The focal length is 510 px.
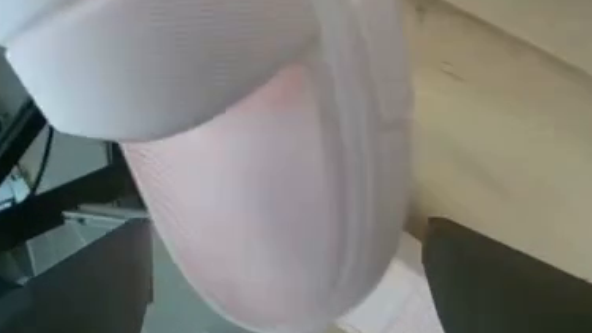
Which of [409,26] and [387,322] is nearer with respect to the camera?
[409,26]

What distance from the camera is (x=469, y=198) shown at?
28.1 centimetres

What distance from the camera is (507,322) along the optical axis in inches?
3.26

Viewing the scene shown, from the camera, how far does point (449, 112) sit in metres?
0.269

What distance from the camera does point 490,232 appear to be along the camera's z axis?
281 millimetres

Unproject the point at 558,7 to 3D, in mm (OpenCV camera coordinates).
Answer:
(104, -64, 211)

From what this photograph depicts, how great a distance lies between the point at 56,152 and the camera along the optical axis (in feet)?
1.855

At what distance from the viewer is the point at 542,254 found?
263mm

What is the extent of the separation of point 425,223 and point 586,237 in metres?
0.087

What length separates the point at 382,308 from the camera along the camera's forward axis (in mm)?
303

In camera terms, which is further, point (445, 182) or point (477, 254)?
point (445, 182)

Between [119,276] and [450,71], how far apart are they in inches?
8.49

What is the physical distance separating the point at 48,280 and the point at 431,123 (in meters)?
0.237

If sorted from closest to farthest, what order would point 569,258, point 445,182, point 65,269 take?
point 65,269 → point 569,258 → point 445,182

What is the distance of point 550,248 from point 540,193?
2.9cm

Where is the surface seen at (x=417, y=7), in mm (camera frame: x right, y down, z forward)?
(59, -79, 256)

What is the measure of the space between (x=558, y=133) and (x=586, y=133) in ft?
0.037

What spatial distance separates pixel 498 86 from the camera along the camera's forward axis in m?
0.243

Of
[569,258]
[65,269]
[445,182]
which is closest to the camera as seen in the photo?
[65,269]

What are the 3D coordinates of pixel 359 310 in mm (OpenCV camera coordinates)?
(37, 86, 315)

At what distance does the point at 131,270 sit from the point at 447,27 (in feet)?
0.684

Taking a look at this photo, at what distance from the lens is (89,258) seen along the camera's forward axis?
0.265ft

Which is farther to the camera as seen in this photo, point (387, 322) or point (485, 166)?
point (387, 322)
